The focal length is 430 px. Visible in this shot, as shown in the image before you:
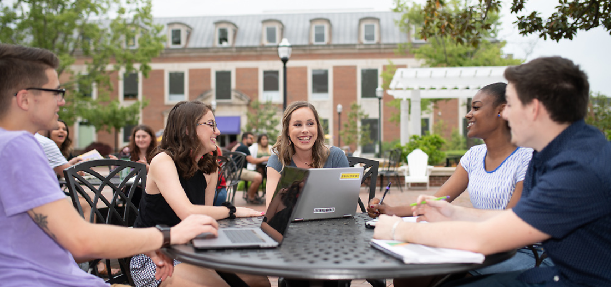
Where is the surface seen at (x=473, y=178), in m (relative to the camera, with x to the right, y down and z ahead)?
(0.98, 0.21, 2.50)

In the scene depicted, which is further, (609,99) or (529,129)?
(609,99)

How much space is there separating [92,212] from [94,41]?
62.6ft

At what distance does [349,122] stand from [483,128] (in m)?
23.8

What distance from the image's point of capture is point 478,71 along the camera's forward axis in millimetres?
12570

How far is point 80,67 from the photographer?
27.2 meters

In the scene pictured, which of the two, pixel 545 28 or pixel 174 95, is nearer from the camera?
pixel 545 28

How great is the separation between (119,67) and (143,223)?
19.6 metres

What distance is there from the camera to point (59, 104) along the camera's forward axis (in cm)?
157

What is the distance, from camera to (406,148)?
12.4m

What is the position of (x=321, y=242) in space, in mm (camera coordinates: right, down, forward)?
(66, 399, 1715)

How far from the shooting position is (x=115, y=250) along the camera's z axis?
1476mm

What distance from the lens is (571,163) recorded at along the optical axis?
1.39m

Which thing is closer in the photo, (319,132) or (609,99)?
(319,132)

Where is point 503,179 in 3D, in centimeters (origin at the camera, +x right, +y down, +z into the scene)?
(107, 19, 230)

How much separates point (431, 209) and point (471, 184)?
2.37 feet

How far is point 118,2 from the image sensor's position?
728 inches

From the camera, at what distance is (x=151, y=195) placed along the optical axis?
95.0 inches

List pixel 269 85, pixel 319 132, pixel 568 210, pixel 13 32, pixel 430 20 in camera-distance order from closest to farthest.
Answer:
pixel 568 210, pixel 319 132, pixel 430 20, pixel 13 32, pixel 269 85

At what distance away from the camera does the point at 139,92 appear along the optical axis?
1106 inches

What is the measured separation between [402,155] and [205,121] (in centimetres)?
1057

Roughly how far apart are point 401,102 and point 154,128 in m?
17.7

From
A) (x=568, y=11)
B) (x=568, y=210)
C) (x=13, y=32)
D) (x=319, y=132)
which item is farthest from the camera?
(x=13, y=32)
